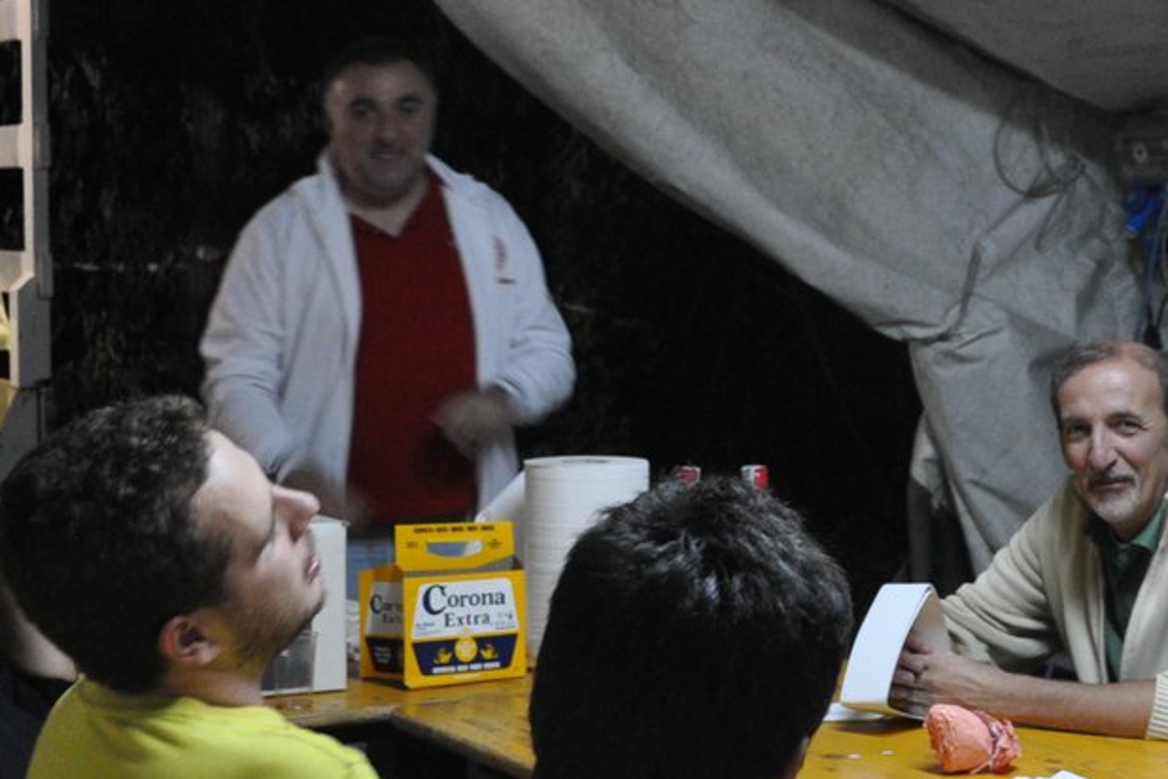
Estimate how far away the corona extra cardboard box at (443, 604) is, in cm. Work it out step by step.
Opposite edges: (359, 604), (525, 604)
Real size ≈ 29.4 cm
Apparent size = 525 − 359 = 166 px
Focal length ≈ 2160 px
Depth = focal length × real size ÷ apparent size = 2160 × 29.4 ÷ 166 = 382.6 cm
